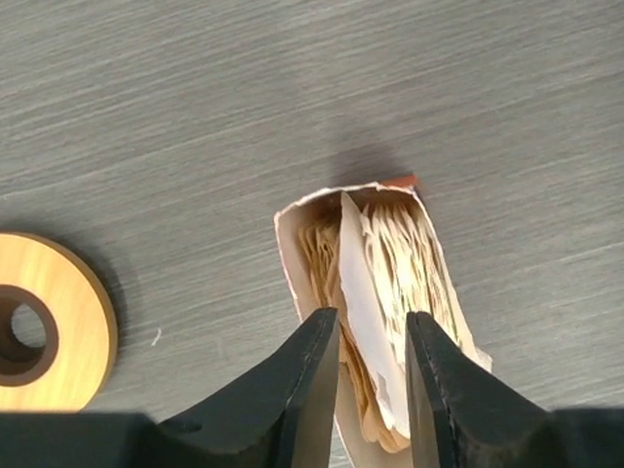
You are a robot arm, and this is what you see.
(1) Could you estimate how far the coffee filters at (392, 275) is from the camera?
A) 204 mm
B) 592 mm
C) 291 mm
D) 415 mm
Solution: A) 204 mm
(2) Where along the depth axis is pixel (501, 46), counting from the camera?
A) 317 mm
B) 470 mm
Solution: A) 317 mm
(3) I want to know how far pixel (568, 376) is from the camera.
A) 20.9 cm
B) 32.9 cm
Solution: B) 32.9 cm
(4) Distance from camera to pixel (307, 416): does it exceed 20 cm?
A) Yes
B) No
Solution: B) No
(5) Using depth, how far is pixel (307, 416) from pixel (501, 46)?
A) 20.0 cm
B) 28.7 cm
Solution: B) 28.7 cm
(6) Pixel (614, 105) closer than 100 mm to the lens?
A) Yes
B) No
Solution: B) No
